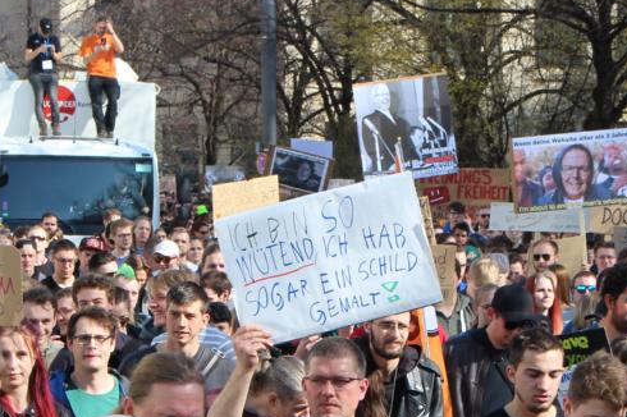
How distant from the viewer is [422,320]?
873cm

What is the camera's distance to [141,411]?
5.64m

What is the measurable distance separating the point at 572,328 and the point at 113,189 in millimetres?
11718

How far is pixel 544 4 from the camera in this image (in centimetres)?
2787

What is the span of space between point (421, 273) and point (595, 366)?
187cm

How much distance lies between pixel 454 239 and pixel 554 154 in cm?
258

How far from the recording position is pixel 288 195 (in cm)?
1679

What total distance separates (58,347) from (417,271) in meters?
2.87

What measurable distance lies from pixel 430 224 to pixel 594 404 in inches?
329

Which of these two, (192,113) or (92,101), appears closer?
(92,101)

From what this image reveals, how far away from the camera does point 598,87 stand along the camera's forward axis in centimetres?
2758

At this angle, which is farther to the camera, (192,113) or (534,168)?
(192,113)

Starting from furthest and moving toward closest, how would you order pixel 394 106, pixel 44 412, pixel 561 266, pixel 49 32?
pixel 49 32 > pixel 394 106 > pixel 561 266 > pixel 44 412

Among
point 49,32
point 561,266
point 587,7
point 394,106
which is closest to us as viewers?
point 561,266

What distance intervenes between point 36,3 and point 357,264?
2704 inches

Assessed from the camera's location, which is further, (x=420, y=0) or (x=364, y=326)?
(x=420, y=0)

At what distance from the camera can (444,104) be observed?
1642 centimetres

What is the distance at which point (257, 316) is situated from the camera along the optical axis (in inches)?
301

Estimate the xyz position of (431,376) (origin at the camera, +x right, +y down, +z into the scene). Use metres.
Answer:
(0.50, 0.71, 7.90)

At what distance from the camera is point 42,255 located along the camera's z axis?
14.8 meters

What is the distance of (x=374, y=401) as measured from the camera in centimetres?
757

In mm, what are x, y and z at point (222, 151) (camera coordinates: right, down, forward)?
(-2620, -1631, 53925)

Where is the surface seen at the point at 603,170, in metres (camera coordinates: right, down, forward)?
(2.40, -0.31, 15.42)
